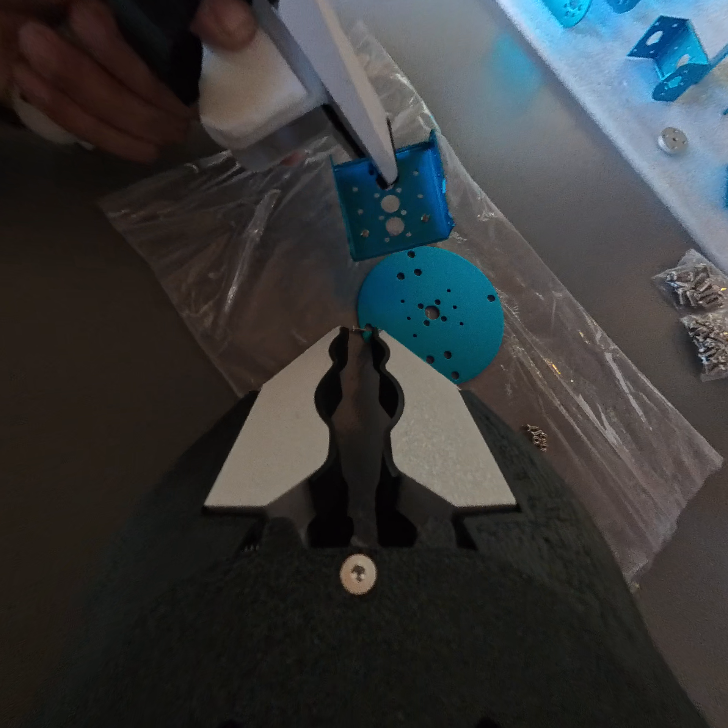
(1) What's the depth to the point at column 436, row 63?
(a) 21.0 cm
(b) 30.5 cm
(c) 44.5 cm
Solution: a
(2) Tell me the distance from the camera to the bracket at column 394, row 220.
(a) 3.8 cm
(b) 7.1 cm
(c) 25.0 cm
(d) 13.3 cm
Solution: d
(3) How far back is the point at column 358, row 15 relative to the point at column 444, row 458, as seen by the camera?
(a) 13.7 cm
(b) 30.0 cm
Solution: a
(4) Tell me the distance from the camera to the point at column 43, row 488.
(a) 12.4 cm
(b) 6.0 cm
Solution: a
